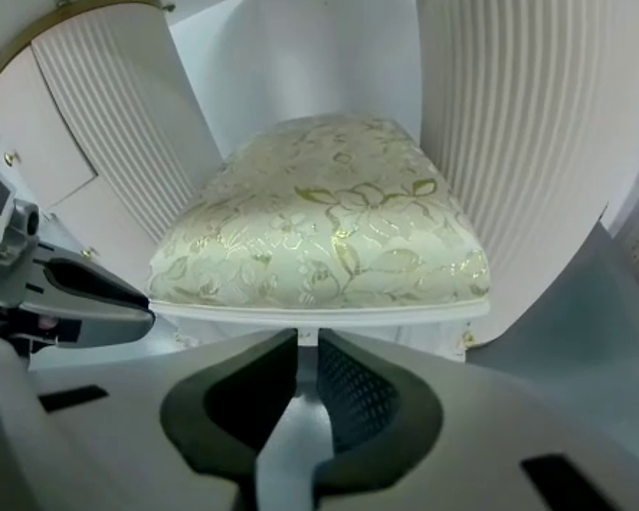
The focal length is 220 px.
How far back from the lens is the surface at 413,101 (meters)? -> 0.435 m.
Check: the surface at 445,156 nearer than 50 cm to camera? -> Yes
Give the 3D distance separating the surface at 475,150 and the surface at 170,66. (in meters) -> The distance is about 0.472 m.
